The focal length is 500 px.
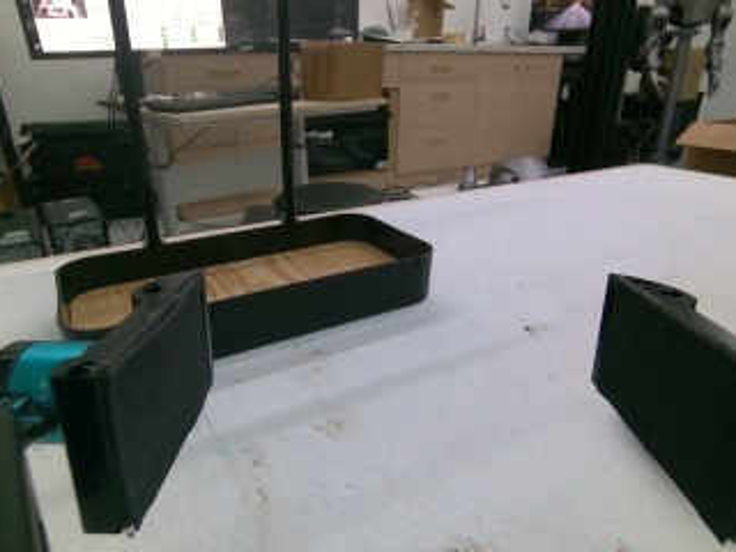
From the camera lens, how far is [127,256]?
0.976ft

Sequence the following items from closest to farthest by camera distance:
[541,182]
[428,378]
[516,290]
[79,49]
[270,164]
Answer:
1. [428,378]
2. [516,290]
3. [541,182]
4. [79,49]
5. [270,164]

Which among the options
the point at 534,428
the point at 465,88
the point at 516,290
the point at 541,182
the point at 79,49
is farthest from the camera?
the point at 465,88

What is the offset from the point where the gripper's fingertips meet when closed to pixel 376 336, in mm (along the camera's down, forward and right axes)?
(25, 149, -2)

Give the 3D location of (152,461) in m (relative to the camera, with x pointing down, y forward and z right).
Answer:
(0.028, 0.075, -0.033)

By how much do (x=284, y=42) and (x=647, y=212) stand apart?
0.37 metres

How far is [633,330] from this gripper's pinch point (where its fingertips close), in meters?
0.05

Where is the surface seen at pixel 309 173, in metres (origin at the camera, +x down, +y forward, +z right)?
(-0.558, 2.720, -0.321)

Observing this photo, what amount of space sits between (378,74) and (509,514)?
68.93 inches

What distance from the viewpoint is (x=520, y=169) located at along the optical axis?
2540mm

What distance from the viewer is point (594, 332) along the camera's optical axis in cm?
26.7

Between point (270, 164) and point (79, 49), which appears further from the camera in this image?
point (270, 164)

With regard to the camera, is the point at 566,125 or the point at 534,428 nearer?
the point at 534,428

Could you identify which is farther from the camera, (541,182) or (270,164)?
(270,164)

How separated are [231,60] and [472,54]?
1462 mm

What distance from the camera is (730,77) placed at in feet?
12.72

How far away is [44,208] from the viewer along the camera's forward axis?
160.0 centimetres

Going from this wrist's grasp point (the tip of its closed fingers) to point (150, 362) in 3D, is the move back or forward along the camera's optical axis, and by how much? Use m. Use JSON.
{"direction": "back", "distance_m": 0.039}

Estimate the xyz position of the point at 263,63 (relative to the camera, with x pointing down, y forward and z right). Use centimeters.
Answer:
(-103.3, 240.5, -50.9)

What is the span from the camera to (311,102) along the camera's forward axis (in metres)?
1.65

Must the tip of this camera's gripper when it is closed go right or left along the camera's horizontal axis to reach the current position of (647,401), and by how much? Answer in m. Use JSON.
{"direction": "right", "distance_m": 0.039}

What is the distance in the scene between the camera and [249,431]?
0.643 feet

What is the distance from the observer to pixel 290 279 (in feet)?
1.01

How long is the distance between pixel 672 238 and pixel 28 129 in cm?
272.8

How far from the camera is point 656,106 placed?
334.3 centimetres

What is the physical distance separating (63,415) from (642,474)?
0.18 m

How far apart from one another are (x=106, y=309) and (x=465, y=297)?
20.6 centimetres
